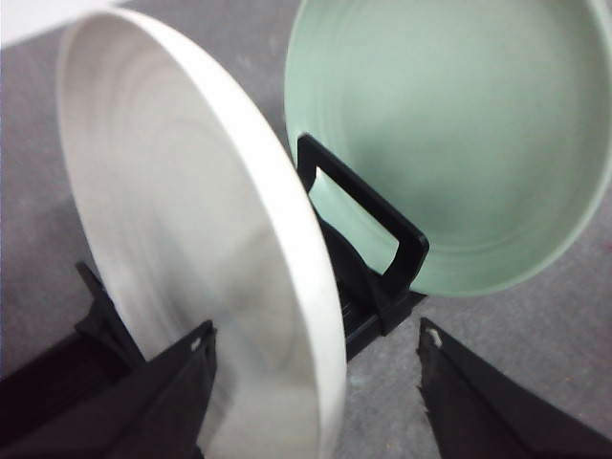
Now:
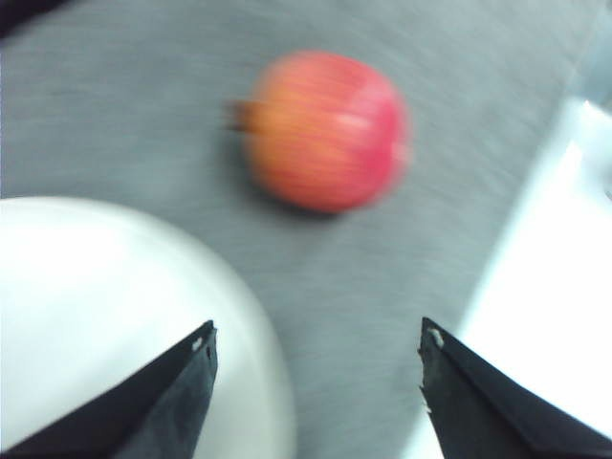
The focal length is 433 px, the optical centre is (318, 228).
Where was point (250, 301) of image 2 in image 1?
out of view
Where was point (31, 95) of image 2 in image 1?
[393, 374]
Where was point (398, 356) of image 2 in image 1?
out of view
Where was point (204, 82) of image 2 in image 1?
[559, 373]
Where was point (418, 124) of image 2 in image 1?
out of view
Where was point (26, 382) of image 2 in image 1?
out of view
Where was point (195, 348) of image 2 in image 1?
on the gripper
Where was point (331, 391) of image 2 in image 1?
out of view
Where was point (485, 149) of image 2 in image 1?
out of view
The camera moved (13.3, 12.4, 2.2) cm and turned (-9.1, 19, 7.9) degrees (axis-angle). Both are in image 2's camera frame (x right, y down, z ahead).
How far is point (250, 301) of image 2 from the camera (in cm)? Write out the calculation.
Same point in image 1: out of view, so can't triangulate
Depth by eye ≈ 22.9 cm
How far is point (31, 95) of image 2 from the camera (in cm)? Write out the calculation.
Same point in image 1: (393, 374)
Lens distortion: small
Without the rotation = (393, 374) rotated by (9.1, -19, -7.9) degrees = (262, 298)
Parallax in x = 262 − 31 = 231 px
Pixels from centre = 262 − 318 = -56 px
Depth = (focal length × move right − pixels from centre × move ahead) ÷ parallax = (433 × 13.3 − (-56) × 2.2) ÷ 231 = (5758.9 − (-123.2)) ÷ 231 = 5882.1 ÷ 231 = 25.5 cm
